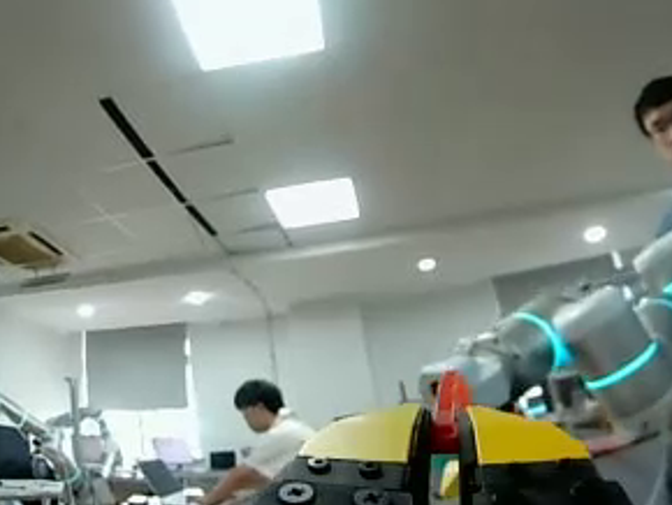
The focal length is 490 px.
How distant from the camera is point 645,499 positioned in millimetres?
1430

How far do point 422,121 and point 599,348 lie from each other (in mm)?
2400

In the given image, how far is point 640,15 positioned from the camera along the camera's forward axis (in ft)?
6.361

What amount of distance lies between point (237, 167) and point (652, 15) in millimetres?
2543

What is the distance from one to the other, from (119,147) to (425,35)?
1798mm

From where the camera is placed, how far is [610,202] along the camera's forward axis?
13.073 feet

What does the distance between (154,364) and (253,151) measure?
3864mm

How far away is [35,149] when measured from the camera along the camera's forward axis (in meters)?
2.483

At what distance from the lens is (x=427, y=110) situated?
2.629m

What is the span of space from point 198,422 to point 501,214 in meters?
4.023

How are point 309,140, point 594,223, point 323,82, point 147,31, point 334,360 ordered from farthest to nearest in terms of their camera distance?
point 334,360, point 594,223, point 309,140, point 323,82, point 147,31

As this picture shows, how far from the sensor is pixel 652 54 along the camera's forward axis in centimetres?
222.9

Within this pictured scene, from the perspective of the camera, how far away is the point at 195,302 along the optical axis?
4.992m

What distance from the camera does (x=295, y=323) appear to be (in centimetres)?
533.8

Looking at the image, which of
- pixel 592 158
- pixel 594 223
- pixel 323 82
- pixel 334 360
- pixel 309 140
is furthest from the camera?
pixel 334 360

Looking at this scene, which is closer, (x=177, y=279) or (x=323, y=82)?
(x=323, y=82)

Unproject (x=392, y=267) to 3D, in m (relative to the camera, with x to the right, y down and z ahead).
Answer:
(0.530, 0.143, 4.598)

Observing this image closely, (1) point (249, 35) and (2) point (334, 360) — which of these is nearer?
(1) point (249, 35)

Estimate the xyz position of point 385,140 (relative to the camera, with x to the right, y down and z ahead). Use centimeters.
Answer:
(29.0, -67.1, 287.8)

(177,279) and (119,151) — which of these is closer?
(119,151)

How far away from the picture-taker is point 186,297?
4.848m

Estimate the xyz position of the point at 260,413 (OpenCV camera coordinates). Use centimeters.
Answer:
(-39.2, 78.2, 230.2)

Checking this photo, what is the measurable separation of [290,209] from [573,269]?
10.518 feet
